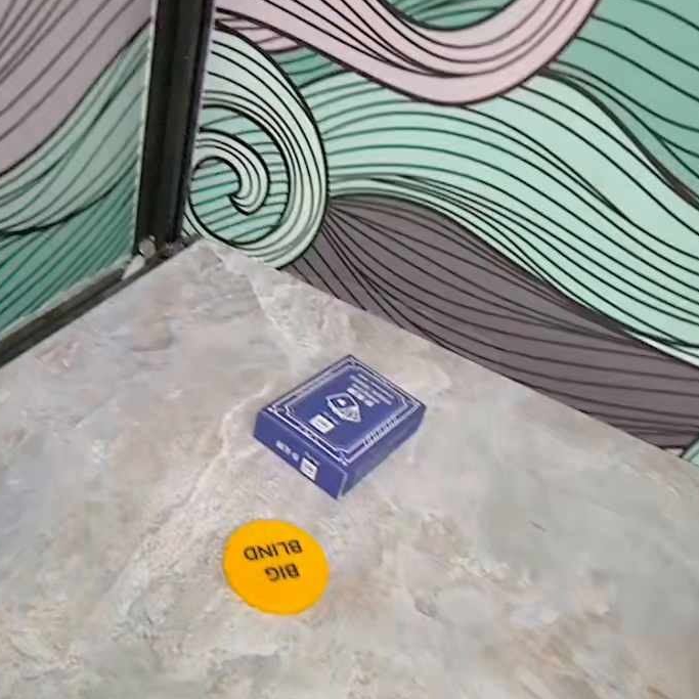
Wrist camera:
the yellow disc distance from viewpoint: 31.8 centimeters
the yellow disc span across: 4.9 centimeters
